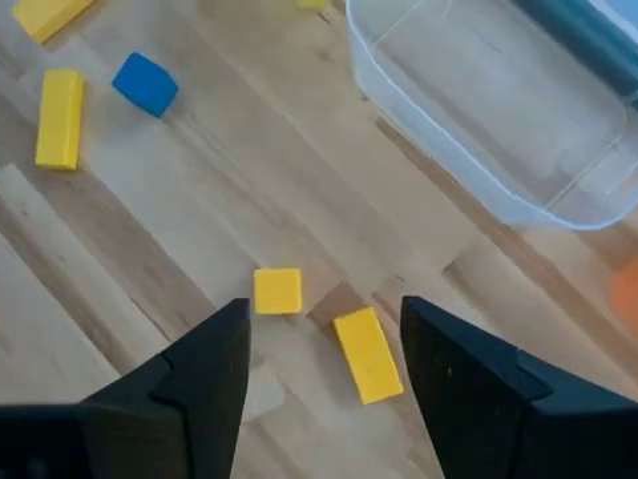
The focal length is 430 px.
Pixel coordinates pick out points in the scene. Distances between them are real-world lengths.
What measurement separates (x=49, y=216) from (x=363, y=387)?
0.270 meters

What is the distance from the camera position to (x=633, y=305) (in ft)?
0.937

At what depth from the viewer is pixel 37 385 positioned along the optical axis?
0.311 metres

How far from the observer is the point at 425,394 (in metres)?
0.092

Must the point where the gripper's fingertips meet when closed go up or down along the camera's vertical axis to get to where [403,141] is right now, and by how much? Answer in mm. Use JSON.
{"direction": "up", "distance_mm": 91}

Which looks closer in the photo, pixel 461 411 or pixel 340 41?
pixel 461 411

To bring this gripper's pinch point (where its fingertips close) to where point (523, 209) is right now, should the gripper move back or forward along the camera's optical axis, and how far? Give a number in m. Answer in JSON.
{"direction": "forward", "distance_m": 0.163}

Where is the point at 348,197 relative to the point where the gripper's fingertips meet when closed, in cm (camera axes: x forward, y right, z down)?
(21.3, 1.8, -5.0)

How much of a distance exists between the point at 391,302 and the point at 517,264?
94mm

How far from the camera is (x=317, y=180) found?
1.063 feet

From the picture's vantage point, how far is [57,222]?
32.3 cm

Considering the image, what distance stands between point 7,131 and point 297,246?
0.832 ft

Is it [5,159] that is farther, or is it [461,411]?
[5,159]

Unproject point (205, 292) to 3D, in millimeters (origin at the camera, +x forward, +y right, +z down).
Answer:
(317, -85, 39)

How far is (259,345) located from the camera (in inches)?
12.30

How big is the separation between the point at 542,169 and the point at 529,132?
0.029 m

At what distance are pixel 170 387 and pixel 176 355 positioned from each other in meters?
0.011

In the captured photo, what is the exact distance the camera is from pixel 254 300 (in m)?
0.316

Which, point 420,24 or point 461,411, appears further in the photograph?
point 420,24

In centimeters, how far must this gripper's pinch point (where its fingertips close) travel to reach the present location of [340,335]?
19.5

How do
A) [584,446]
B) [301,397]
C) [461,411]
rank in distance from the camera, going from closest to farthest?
[584,446]
[461,411]
[301,397]

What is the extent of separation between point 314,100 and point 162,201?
13.9 centimetres

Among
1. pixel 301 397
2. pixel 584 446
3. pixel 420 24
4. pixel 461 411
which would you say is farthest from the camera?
pixel 420 24

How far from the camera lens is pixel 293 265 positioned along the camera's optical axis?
0.318m

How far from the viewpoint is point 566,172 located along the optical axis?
0.322 metres

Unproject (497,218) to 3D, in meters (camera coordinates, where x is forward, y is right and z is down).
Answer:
(0.318, 0.127, -0.015)

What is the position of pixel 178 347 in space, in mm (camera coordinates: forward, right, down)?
(76, -25, 20)
